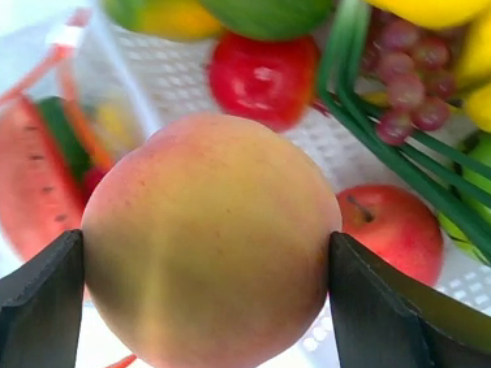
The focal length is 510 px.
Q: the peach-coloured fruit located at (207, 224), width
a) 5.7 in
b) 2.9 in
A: b) 2.9 in
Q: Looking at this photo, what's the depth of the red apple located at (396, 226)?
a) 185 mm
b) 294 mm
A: b) 294 mm
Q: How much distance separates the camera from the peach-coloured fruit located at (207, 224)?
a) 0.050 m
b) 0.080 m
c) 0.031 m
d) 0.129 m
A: d) 0.129 m
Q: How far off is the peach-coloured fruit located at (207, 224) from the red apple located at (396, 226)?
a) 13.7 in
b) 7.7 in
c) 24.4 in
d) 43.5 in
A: b) 7.7 in
